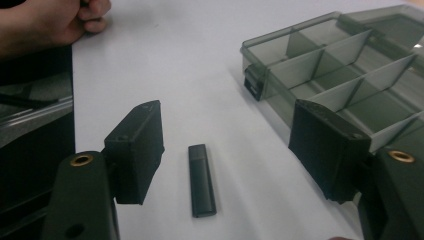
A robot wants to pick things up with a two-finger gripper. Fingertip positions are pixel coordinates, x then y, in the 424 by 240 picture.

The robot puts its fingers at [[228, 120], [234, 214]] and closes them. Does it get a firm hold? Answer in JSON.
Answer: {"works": false, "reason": "misses"}

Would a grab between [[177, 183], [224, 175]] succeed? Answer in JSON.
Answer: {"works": true}

